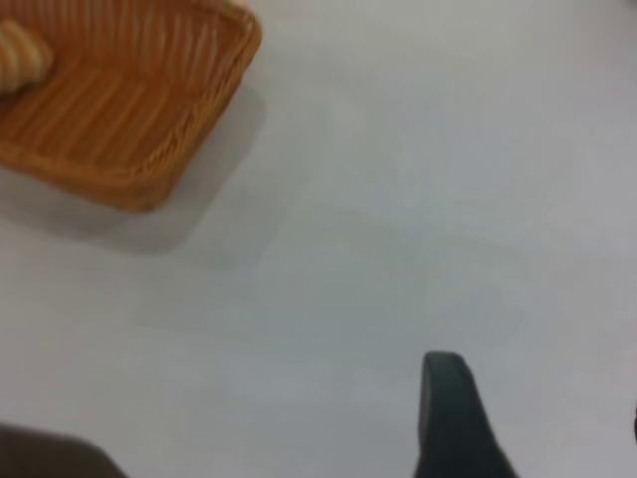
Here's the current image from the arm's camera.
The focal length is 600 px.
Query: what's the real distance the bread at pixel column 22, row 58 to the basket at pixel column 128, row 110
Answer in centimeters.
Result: ~9.4 cm
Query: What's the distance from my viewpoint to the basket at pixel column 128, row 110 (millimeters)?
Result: ~526 mm
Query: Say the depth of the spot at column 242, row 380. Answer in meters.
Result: ~0.429 m
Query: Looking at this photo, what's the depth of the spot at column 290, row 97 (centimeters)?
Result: ~56.5 cm
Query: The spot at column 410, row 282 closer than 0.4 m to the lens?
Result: nope
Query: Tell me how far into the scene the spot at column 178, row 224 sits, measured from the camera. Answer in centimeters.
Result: ~48.8 cm
